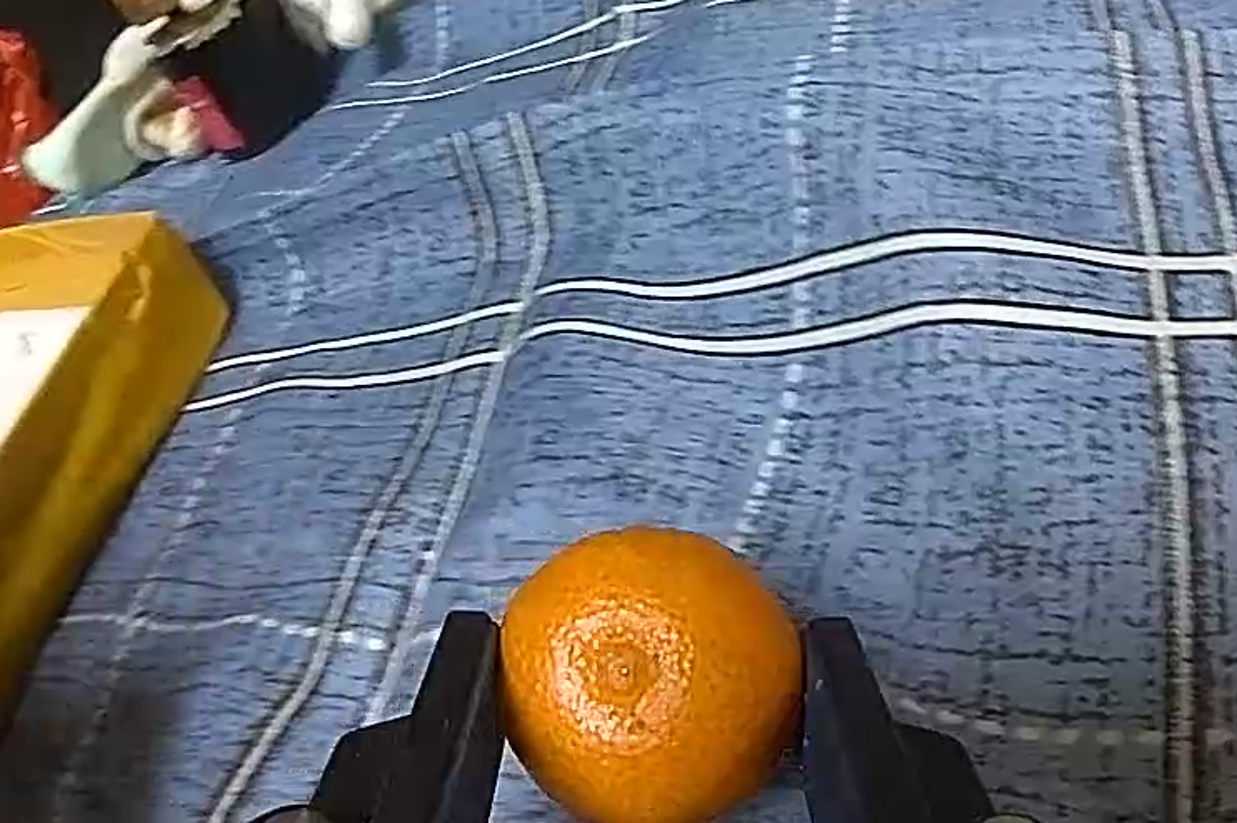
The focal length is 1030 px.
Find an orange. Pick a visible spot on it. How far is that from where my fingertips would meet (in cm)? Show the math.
Where the fingertips would meet: at (649, 656), depth ≈ 12.9 cm
Orange: at (649, 658), depth ≈ 10.5 cm
Forward = object depth − fingertip depth = 10.5 − 12.9 = -2.4 cm
Right of the fingertips ≈ 0.0 cm
Down from the fingertips ≈ -0.7 cm
Straight-line distance = √(forward² + right² + down²) = √((-2.4)² + 0.0² + (-0.7)²) = 2.5 cm
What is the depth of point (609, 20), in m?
0.318
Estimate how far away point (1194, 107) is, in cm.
18.3
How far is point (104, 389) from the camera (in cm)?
24.9
